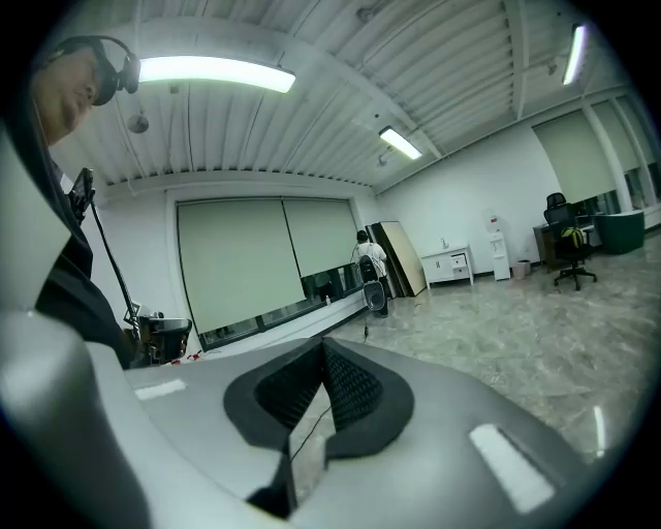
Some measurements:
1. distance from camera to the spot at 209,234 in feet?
6.7 feet
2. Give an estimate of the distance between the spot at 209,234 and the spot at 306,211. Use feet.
6.1 feet
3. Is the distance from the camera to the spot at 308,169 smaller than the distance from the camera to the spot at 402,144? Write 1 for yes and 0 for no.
0
